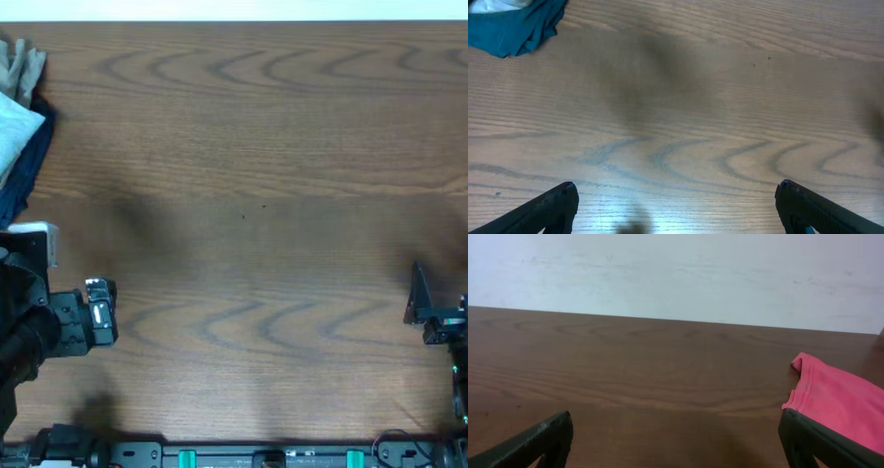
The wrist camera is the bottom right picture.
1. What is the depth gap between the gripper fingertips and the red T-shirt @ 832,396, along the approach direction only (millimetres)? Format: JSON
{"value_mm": 216}
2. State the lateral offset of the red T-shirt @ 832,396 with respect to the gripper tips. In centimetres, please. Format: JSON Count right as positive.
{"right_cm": 26.3}
